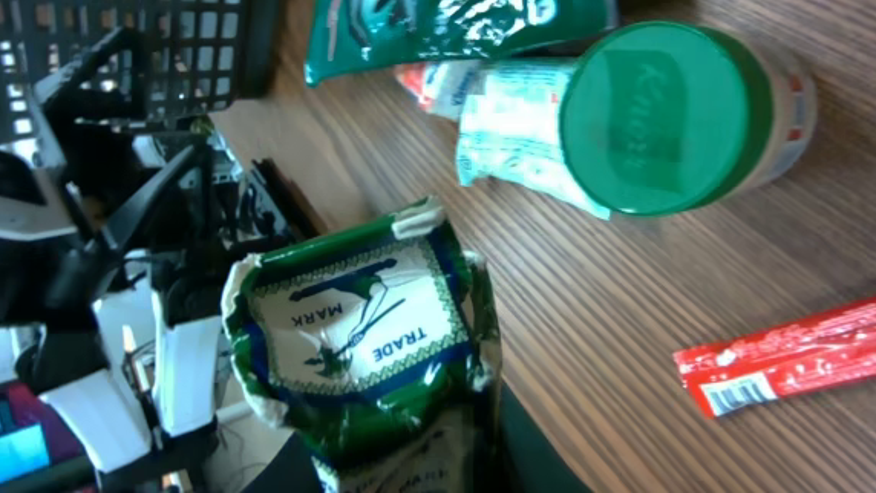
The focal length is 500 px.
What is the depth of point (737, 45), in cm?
15.3
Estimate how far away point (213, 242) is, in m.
0.446
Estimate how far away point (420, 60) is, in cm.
30.2
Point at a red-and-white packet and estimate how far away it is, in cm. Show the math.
Position in the image: (849, 345)
Edge pixels: (794, 321), (811, 391)
Apparent span = √((811 - 794)² + (391 - 321)²) = 72 px
Real span ≈ 2.9 cm
Depth = focal length × real span / apparent span = 500 × 2.9 / 72 = 20.1 cm
